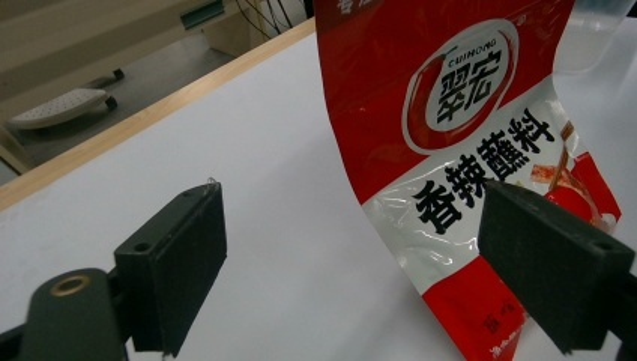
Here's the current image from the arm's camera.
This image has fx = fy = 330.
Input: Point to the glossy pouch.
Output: 467,151
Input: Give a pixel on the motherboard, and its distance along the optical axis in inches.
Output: I can't see the motherboard here.
